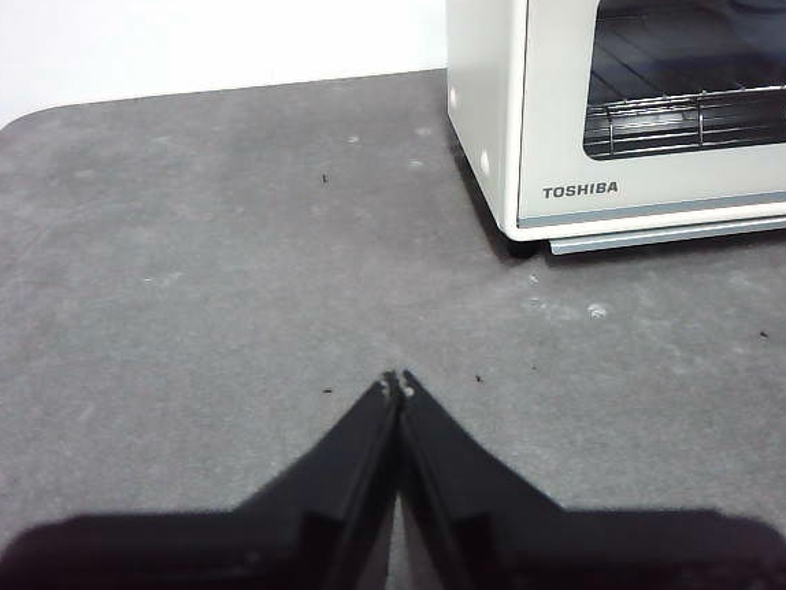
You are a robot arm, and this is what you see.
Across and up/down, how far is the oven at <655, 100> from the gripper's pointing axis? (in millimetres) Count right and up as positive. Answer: (131, 39)
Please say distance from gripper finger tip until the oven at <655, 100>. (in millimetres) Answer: 262
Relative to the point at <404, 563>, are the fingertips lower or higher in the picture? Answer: higher
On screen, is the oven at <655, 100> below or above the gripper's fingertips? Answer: above
